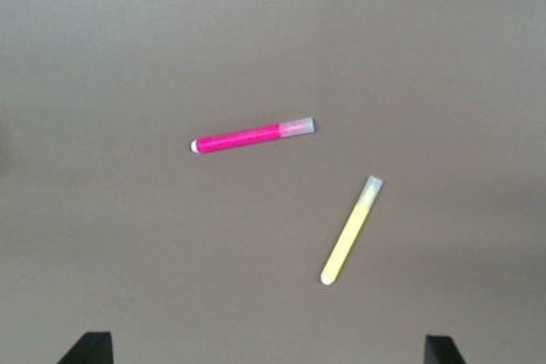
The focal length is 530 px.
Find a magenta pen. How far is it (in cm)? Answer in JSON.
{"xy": [254, 138], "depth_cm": 56.8}
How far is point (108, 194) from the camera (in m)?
0.592
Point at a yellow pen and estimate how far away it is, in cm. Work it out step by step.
Pixel: (351, 231)
Edges: (324, 284), (377, 178)
Size in the image = √((377 - 324)² + (284 - 178)²) = 119 px
Physical size ≈ 13.4 cm
Depth = focal length × physical size / size in the image = 530 × 13.4 / 119 = 59.7 cm
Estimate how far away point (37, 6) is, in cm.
55.9
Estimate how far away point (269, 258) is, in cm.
59.6
